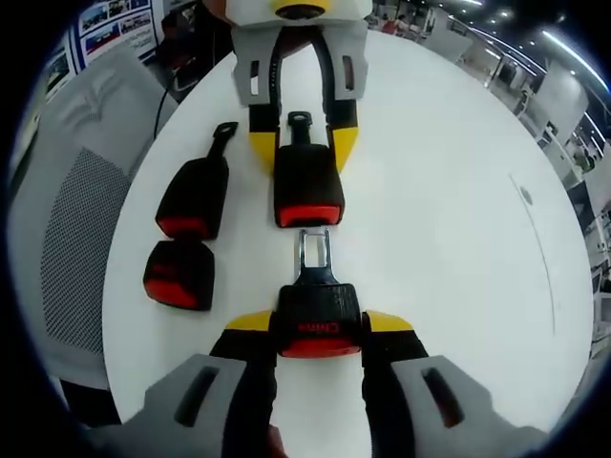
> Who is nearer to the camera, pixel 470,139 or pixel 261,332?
Pixel 261,332
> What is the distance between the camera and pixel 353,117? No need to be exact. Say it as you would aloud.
Fourteen centimetres
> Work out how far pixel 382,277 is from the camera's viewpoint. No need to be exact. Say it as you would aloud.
Fifteen centimetres
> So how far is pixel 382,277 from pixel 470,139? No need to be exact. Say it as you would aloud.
Thirty-two centimetres
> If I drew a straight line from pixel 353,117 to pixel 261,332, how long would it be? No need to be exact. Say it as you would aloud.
Fifteen centimetres
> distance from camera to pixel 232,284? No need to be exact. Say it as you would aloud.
Fourteen centimetres
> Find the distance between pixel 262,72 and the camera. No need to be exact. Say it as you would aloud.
Eleven centimetres
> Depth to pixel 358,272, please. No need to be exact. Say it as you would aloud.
Fifteen centimetres
